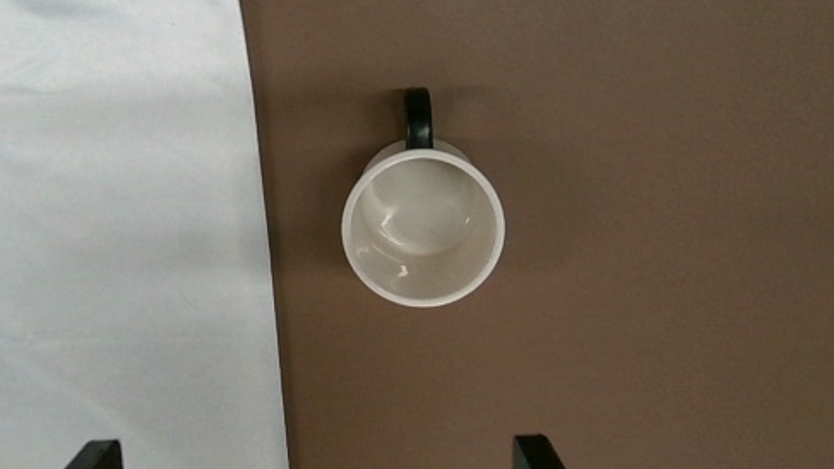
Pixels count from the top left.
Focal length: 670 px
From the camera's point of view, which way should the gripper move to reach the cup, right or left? right
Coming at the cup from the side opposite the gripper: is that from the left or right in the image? right
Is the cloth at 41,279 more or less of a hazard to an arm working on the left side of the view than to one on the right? more
